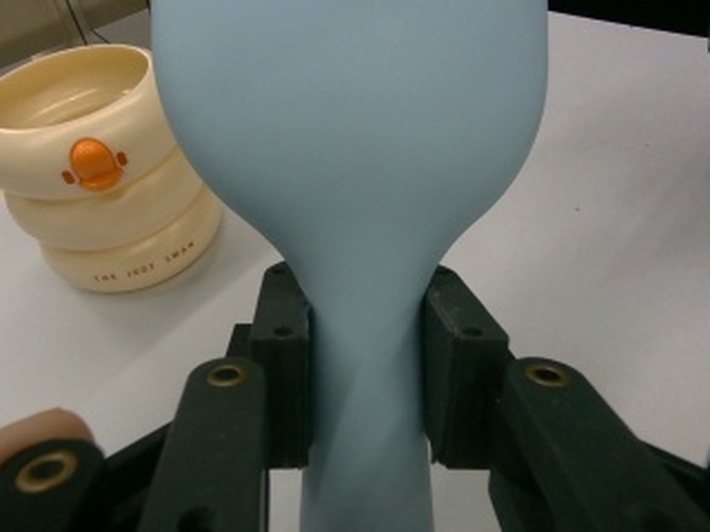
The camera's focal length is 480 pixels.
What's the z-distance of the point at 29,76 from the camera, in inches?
That's 9.2 inches.

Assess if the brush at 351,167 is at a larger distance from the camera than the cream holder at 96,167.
no

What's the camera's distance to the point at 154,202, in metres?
Close to 0.225 metres.

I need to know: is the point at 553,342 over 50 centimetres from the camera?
no

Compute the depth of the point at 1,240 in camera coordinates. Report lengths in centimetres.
The camera is 29.4 centimetres from the point at 1,240.

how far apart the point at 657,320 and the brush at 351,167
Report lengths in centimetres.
Around 22.0 centimetres.

